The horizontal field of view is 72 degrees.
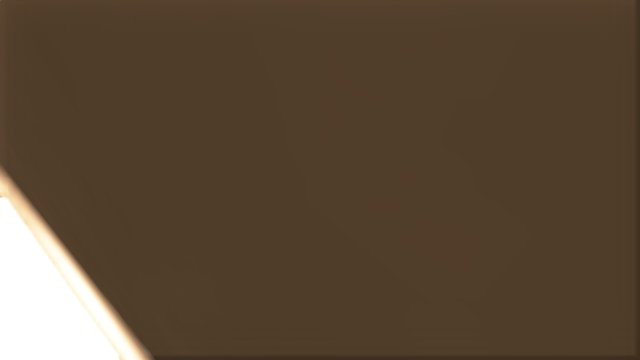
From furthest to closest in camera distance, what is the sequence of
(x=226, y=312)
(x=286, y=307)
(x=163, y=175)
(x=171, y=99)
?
(x=226, y=312) > (x=163, y=175) > (x=286, y=307) > (x=171, y=99)

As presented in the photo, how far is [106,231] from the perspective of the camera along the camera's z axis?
13.28 inches

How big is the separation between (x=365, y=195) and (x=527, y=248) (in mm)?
35

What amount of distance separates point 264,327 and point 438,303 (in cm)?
11.2

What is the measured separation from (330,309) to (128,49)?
0.353 feet

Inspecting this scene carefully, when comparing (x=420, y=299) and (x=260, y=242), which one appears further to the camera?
(x=260, y=242)

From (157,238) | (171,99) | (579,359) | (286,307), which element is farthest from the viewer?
(157,238)

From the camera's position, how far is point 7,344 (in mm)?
2327

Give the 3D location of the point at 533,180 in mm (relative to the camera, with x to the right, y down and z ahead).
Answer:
(33, 0, 69)

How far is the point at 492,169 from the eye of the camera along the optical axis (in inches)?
2.88

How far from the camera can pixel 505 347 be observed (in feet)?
0.304

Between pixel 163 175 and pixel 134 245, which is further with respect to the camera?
pixel 134 245

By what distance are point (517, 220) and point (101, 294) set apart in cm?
61.9

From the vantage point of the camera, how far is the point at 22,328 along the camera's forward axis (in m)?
2.390

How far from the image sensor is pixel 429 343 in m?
0.111

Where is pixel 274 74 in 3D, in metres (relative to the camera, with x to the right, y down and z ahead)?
(-0.010, -0.024, 0.101)

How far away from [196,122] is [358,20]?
0.078 m

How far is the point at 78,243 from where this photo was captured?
0.487 meters

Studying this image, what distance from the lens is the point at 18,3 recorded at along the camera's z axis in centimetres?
20.5

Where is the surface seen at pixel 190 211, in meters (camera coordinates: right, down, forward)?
(-0.054, 0.013, 0.185)

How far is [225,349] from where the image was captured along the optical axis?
0.863 ft

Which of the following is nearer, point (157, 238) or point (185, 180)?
point (185, 180)

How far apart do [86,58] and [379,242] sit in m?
0.146
